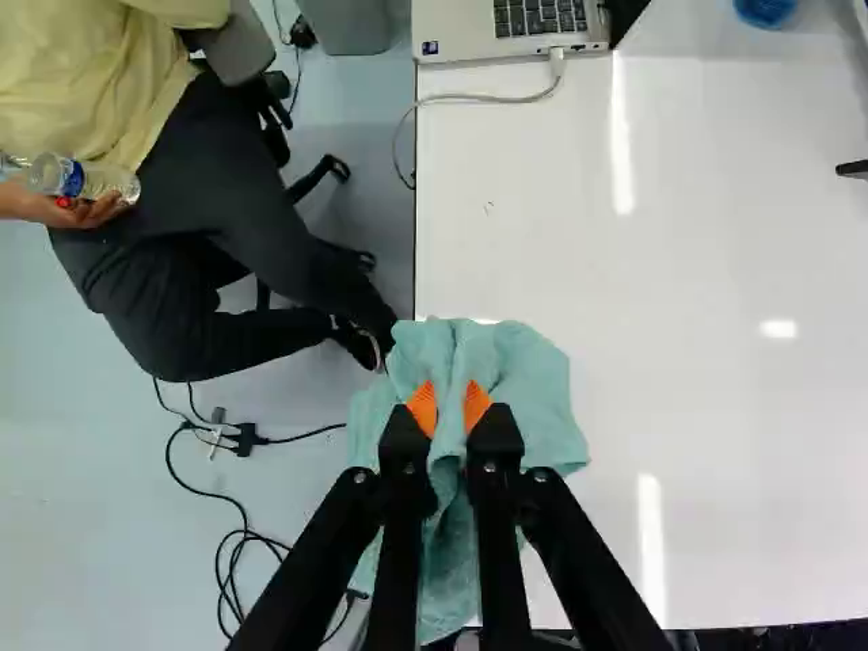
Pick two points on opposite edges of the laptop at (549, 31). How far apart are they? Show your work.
Physical span ≈ 23.6 cm
Edge pixels: (412, 31), (625, 31)
Span in pixels = 625 - 412 = 213 px
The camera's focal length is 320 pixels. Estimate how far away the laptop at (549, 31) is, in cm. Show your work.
Depth = focal length * physical span / span in pixels = 320 * 23.6 / 213 = 35.5 cm
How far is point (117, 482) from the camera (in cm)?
114.3
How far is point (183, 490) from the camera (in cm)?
111.5
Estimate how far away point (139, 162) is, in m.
0.55
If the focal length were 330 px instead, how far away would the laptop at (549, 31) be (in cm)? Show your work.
Depth = focal length * physical span / span in pixels = 330 * 23.6 / 213 = 36.6 cm
